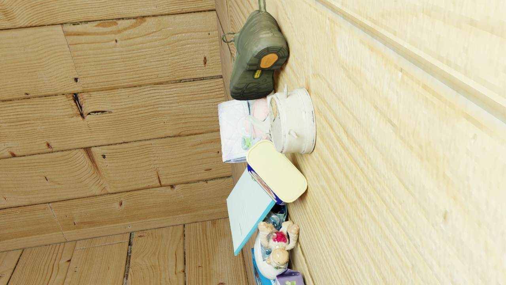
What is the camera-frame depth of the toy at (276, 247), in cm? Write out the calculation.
Edge pixels: (285, 221), (285, 268)
Physical size across the view ≈ 9.7 cm
Apparent size = 268 − 221 = 47 px
Focal length ≈ 360 px
Distance = focal length × physical size ÷ apparent size = 360 × 9.7 ÷ 47 = 74.3 cm
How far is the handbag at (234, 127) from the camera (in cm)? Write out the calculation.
Edge pixels: (235, 100), (234, 163)
Physical size across the view ≈ 16.3 cm
Apparent size = √((235 − 234)² + (163 − 100)²) = 63 px
Distance = focal length × physical size ÷ apparent size = 360 × 16.3 ÷ 63 = 93.1 cm
